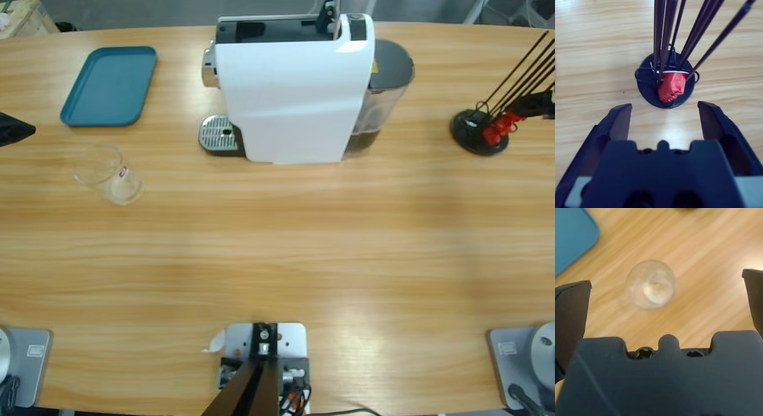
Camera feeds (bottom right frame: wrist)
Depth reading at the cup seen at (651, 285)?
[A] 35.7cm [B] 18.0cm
A
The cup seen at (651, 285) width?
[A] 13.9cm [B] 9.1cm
B
